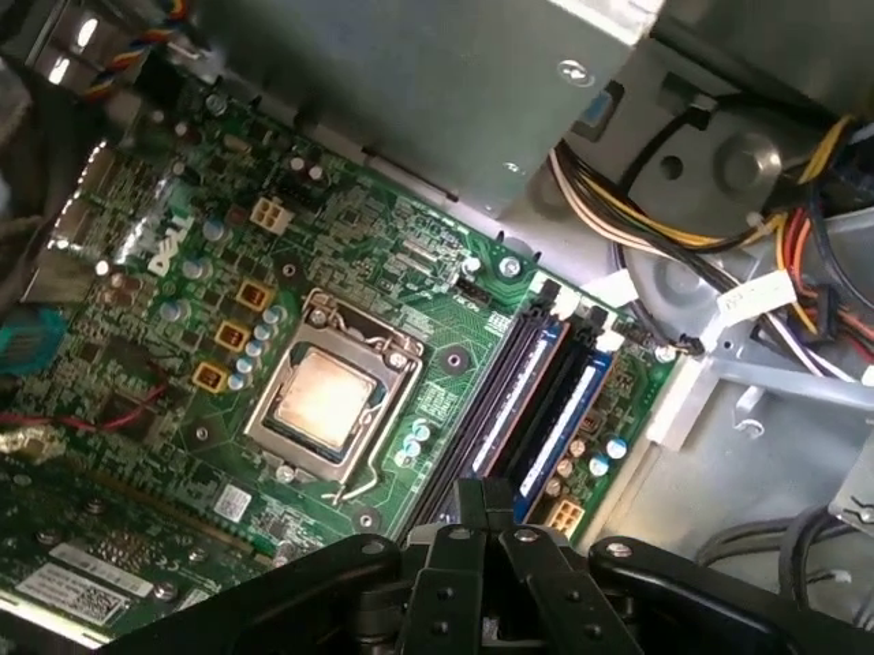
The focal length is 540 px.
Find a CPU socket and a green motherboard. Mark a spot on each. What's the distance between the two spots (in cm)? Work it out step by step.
CPU socket: pixel (347, 371), depth ≈ 21.2 cm
Green motherboard: pixel (235, 239), depth ≈ 21.4 cm
Difference in the image plane ≈ 6.9 cm
Depth difference = 21.4 − 21.2 = 0.2 cm
Straight-line distance = √(difference in the image plane² + depth difference²) = √(6.9² + 0.2²) = 6.9 cm
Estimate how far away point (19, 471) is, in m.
0.193
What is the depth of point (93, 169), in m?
0.211
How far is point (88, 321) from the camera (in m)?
0.215
